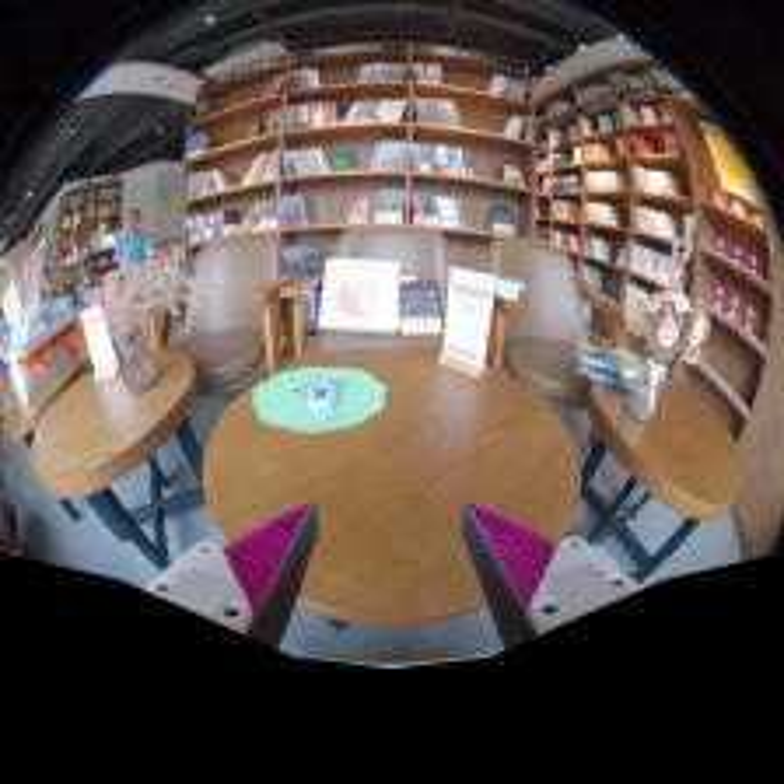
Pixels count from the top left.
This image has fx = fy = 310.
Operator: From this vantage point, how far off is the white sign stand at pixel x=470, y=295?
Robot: roughly 0.589m
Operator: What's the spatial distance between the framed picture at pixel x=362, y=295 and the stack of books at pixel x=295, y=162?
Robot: roughly 1.367m
